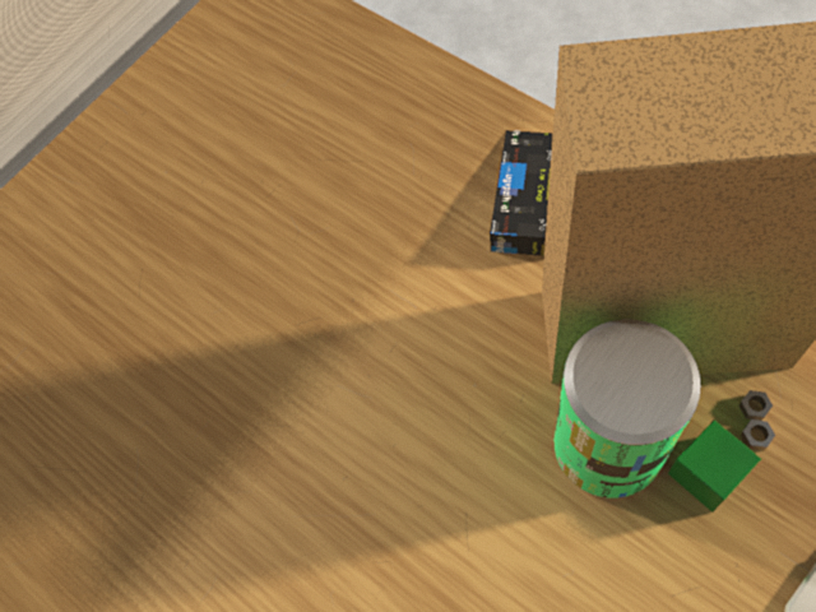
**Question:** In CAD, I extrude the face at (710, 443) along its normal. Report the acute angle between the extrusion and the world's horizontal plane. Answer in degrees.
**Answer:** 90 degrees

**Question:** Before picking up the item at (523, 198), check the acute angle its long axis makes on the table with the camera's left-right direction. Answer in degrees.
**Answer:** 81 degrees

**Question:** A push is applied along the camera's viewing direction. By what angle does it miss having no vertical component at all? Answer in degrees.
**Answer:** 64 degrees

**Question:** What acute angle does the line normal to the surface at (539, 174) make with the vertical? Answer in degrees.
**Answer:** 14 degrees

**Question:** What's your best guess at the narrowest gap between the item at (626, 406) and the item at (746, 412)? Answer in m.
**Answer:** 0.05 m

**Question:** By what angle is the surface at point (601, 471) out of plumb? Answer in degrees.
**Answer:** 0 degrees

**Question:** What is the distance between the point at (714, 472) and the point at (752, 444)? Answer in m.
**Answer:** 0.05 m

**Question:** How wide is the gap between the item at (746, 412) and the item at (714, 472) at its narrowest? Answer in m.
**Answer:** 0.03 m

